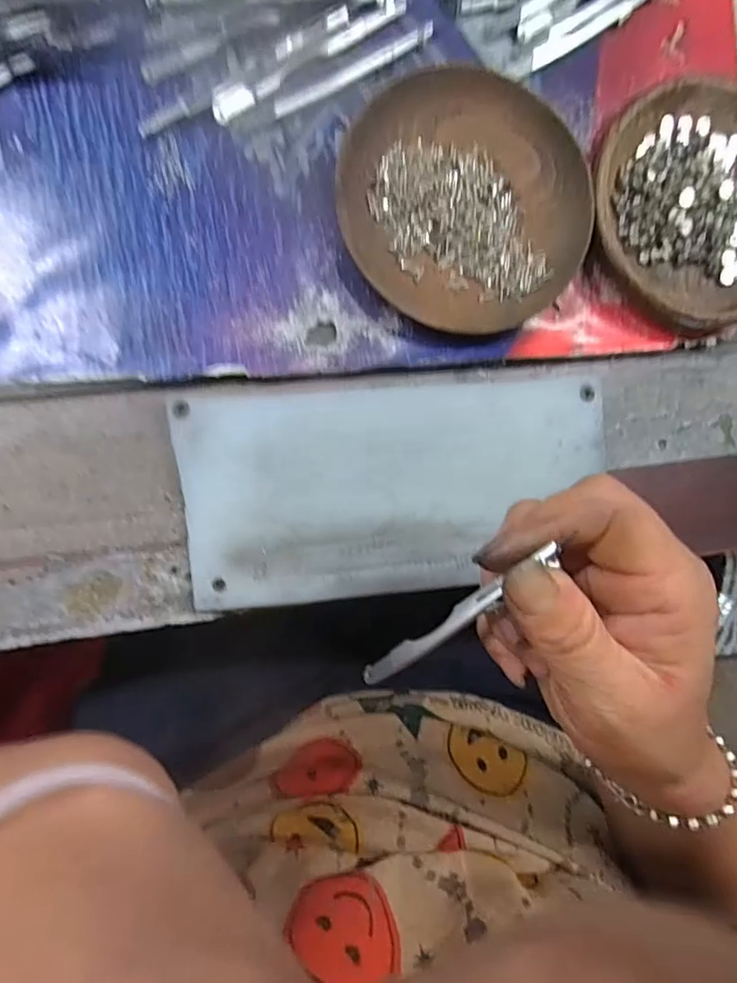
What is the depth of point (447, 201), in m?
0.249
